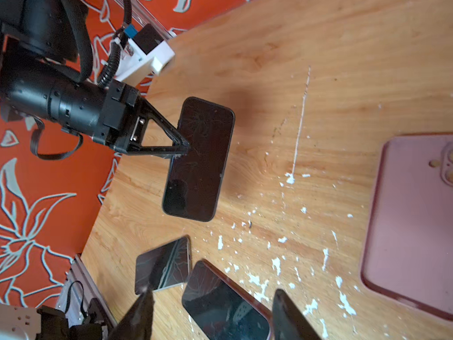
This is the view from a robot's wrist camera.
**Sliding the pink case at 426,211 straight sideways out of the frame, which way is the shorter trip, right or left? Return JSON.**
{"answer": "right"}

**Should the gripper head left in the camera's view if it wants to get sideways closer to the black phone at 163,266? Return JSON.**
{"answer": "yes"}

